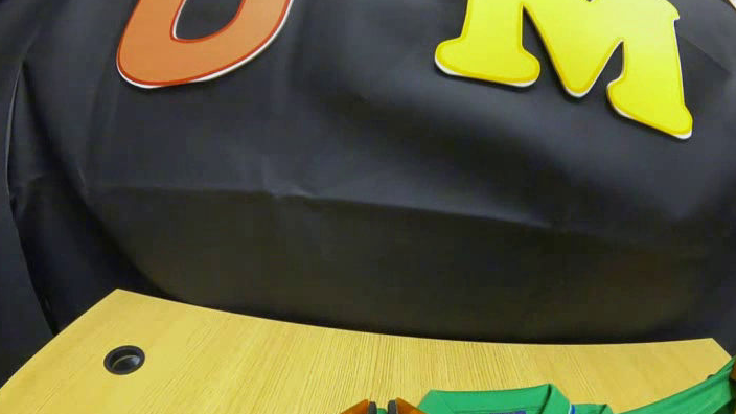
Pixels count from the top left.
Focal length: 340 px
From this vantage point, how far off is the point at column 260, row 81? 32.1 cm
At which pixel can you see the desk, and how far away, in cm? column 220, row 397, 23.5 cm
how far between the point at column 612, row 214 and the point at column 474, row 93 20.2 cm
